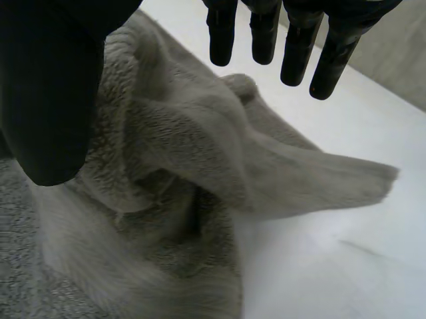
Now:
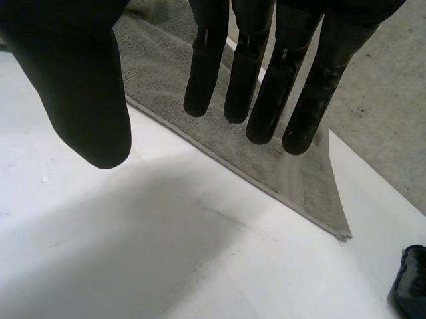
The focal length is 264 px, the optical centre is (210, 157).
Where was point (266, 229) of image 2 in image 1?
[405, 260]
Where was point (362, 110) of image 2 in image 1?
out of view
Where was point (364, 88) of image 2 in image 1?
out of view
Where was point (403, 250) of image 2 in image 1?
out of view
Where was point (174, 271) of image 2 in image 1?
[330, 306]
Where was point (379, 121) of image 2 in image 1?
out of view
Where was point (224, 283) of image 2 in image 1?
out of view
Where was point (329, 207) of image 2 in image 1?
out of view
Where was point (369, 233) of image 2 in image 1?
out of view
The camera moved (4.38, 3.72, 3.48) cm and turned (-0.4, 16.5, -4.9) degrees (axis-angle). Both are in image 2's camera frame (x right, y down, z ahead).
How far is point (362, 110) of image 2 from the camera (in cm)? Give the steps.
Same point in image 1: out of view, so can't triangulate
Estimated depth ≈ 59.0 cm
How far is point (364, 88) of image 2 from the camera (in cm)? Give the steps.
Same point in image 1: out of view, so can't triangulate
Estimated depth ≈ 57.9 cm
